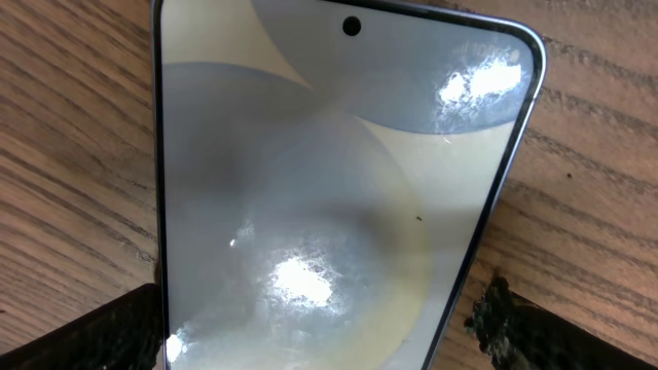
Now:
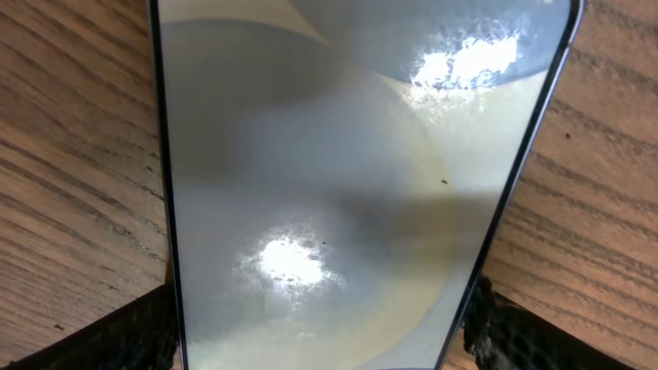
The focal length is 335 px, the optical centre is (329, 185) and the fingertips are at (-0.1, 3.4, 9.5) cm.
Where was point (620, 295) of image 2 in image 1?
[630, 331]
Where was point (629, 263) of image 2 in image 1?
[638, 299]
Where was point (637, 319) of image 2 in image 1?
[650, 355]
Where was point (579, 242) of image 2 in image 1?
[585, 276]
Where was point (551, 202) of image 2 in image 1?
[556, 238]
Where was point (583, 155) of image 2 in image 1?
[585, 194]
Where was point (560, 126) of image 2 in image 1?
[562, 167]
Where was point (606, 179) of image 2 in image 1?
[609, 217]
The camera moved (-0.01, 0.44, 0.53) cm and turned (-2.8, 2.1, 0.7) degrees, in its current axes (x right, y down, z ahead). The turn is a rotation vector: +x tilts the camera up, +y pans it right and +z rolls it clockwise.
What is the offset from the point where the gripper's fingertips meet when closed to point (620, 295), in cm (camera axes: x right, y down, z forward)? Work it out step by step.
Same point in image 1: (630, 331)
Lens distortion: small
Without the rotation = (630, 331) rotated by (2.8, -2.1, -0.7) degrees = (605, 304)
Parallax in x = 605 - 620 = -15 px
Pixels from centre = 605 - 329 = 276 px
Depth = (focal length × move right - pixels from centre × move ahead) / parallax = (335 × (-0.01) - 276 × 0.53) / (-15) = (-3.35 - 146.28) / (-15) = -149.63 / (-15) = 10.0 cm
Right of the camera = (x - centre x) × depth / focal length = (620 - 329) × 10.0 / 335 = 8.7 cm
Down from the camera = (y - centre y) × depth / focal length = (295 - 185) × 10.0 / 335 = 3.3 cm
Offset = (right, down, depth) - fingertips = (8.7, 3.3, 10.0) - (-0.1, 3.4, 9.5) = (8.8, -0.1, 0.5) cm
Would closing now pinch that exact spot? no
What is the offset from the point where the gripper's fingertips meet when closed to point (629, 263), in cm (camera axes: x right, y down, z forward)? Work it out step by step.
Same point in image 1: (638, 299)
Lens distortion: small
Without the rotation = (638, 299) rotated by (2.8, -2.1, -0.7) degrees = (613, 274)
Parallax in x = 613 - 629 = -16 px
Pixels from centre = 613 - 329 = 284 px
Depth = (focal length × move right - pixels from centre × move ahead) / parallax = (335 × (-0.01) - 284 × 0.53) / (-16) = (-3.35 - 150.52) / (-16) = -153.87 / (-16) = 9.6 cm
Right of the camera = (x - centre x) × depth / focal length = (629 - 329) × 9.6 / 335 = 8.6 cm
Down from the camera = (y - centre y) × depth / focal length = (263 - 185) × 9.6 / 335 = 2.2 cm
Offset = (right, down, depth) - fingertips = (8.6, 2.2, 9.6) - (-0.1, 3.4, 9.5) = (8.7, -1.2, 0.1) cm
Would closing now pinch that exact spot? no
